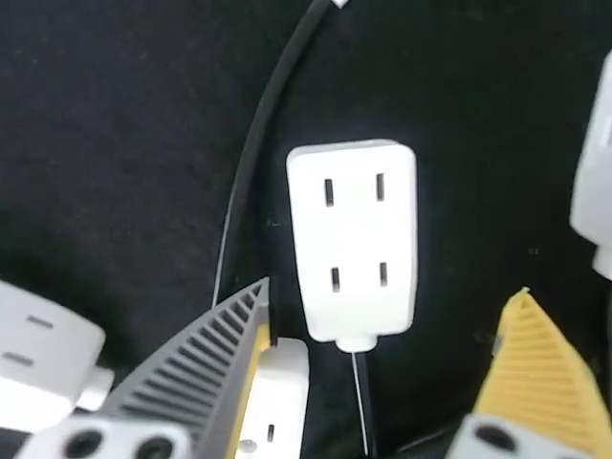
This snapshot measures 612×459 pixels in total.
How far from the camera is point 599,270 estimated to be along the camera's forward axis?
0.116 metres

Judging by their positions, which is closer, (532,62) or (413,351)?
(532,62)

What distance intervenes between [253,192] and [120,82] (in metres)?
0.044

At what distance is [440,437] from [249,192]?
9.9 cm

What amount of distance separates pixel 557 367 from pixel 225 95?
0.098m

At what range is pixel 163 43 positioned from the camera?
110 millimetres

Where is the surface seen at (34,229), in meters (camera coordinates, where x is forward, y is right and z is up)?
(0.123, -0.074, -0.002)

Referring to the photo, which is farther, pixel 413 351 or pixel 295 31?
pixel 413 351

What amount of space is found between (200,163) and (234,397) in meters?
0.060

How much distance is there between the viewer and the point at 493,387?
3.46 inches

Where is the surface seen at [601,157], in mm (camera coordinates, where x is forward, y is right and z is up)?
(109, 77, 17)

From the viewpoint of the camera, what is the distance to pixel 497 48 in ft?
0.359

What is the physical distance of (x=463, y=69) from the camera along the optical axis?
4.36 inches

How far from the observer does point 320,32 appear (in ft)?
0.357

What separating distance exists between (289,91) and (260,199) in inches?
1.16

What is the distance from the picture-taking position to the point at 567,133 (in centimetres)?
11.4

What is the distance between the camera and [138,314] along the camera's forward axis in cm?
13.0

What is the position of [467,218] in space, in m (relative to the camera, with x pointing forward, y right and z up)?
(0.121, 0.047, 0.002)

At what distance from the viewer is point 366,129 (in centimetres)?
11.5

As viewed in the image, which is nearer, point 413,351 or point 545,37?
point 545,37
